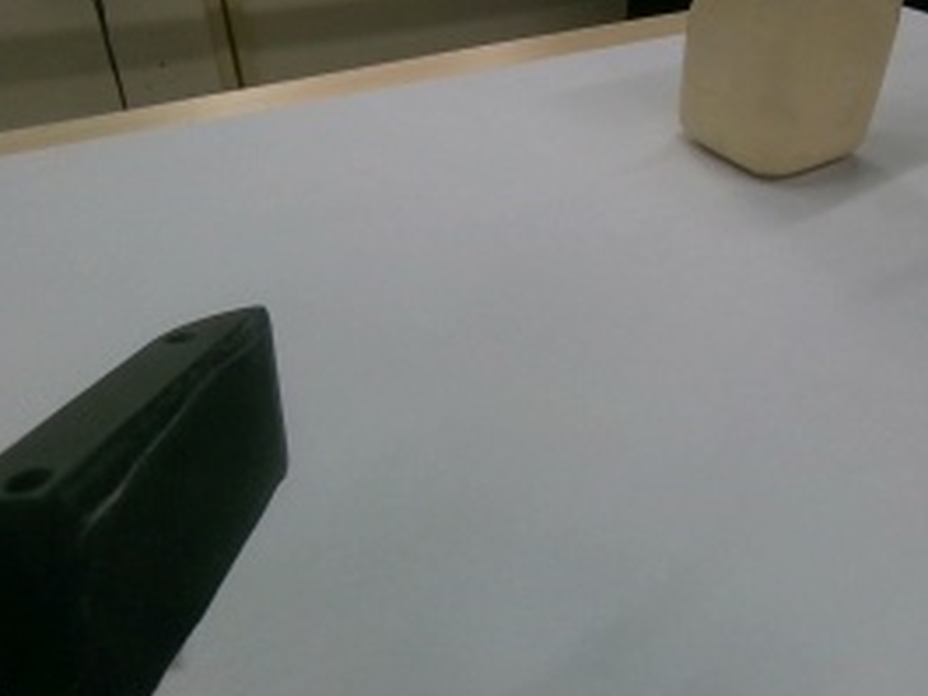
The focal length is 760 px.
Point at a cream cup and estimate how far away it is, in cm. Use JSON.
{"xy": [793, 43], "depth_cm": 34.4}
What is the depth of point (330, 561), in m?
0.199
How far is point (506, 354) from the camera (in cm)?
27.0
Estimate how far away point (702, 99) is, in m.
0.394
